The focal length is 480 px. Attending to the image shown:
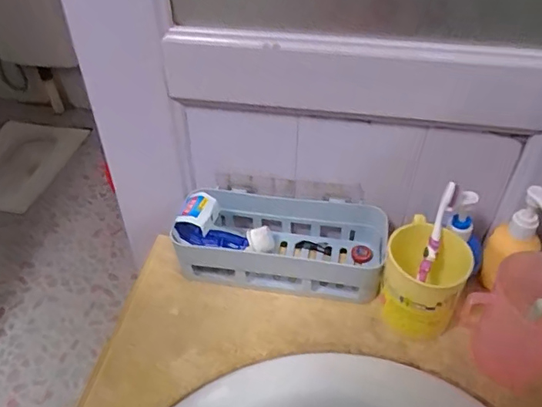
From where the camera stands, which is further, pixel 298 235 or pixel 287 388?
pixel 298 235

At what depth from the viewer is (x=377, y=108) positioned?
1.769ft

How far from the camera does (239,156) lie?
621 mm

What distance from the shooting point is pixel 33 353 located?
1341mm

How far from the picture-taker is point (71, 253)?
1588 millimetres

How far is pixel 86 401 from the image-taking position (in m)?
0.483

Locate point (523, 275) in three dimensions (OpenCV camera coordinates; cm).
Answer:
(24.8, 7.1, 47.6)

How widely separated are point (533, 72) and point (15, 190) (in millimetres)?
1795

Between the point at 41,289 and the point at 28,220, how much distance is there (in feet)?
1.071

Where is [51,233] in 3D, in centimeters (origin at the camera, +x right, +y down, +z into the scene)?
(-74.6, 10.1, 164.4)

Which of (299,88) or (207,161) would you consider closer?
(299,88)

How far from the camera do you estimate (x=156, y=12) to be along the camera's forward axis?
18.94 inches

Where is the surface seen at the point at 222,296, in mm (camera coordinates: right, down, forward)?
(-59, 112, 586)

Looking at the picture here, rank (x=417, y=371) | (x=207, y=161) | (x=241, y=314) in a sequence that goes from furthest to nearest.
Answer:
1. (x=207, y=161)
2. (x=241, y=314)
3. (x=417, y=371)

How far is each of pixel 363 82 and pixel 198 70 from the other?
0.649 feet

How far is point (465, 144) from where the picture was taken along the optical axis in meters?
0.537

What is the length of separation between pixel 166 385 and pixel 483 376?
0.329 metres

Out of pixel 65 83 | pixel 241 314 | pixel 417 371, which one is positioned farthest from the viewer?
pixel 65 83

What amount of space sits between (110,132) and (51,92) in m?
1.564

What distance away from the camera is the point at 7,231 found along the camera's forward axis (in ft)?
5.437

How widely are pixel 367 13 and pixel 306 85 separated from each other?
0.393ft

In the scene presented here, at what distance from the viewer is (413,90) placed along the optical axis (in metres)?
0.506

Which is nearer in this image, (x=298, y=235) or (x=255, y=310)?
(x=255, y=310)
